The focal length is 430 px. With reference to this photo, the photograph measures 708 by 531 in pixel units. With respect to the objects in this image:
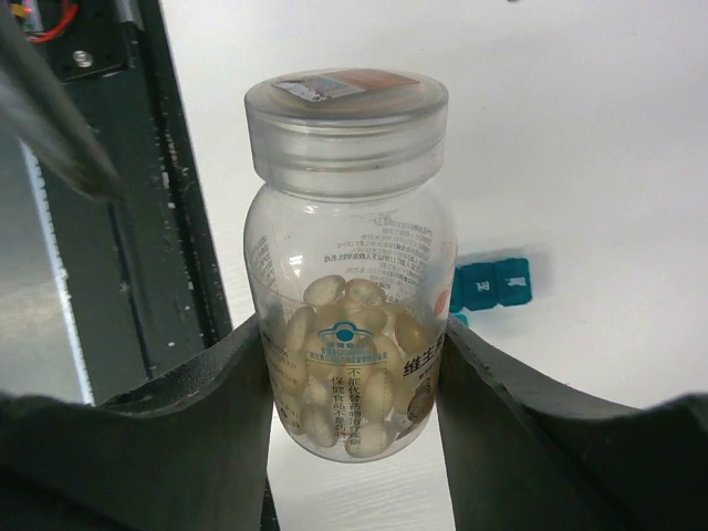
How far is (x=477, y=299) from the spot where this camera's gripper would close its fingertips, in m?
0.242

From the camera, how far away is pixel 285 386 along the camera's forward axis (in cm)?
11.2

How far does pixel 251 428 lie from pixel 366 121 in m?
0.076

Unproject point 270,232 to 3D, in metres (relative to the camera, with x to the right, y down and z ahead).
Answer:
(-0.018, -0.007, 0.089)

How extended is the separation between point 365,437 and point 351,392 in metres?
0.019

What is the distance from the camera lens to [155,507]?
0.064 meters

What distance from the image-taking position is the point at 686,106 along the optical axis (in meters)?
0.375

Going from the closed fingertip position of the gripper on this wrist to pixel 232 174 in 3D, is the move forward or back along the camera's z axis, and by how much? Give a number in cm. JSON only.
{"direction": "forward", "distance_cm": 24.9}

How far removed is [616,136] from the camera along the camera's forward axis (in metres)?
0.379

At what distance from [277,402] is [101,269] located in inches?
14.01

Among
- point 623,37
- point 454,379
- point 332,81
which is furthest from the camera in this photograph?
point 623,37

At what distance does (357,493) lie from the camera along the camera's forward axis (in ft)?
1.321

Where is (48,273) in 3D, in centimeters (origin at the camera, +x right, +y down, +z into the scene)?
(-29.6, 0.5, 40.7)

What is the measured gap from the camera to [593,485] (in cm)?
5.1

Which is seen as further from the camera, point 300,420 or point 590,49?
point 590,49

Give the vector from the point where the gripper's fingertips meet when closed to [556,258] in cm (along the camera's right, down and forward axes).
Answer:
(17.8, -2.6, 23.6)

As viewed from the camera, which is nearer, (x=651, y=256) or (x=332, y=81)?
(x=332, y=81)

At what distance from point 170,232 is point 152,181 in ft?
0.164

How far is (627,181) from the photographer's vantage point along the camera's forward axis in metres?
0.380

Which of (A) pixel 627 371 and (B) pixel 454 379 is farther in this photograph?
(A) pixel 627 371

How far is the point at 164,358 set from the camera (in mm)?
405

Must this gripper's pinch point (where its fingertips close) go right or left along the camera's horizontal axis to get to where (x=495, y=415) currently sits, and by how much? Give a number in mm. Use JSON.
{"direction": "right", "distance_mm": 26}

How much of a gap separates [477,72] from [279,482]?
0.420m

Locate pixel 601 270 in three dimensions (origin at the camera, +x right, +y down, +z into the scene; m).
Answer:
(0.216, 0.002, 0.383)

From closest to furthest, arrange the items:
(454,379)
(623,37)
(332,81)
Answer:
1. (332,81)
2. (454,379)
3. (623,37)

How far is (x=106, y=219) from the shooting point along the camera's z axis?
40.2cm

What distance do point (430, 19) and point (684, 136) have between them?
0.246 m
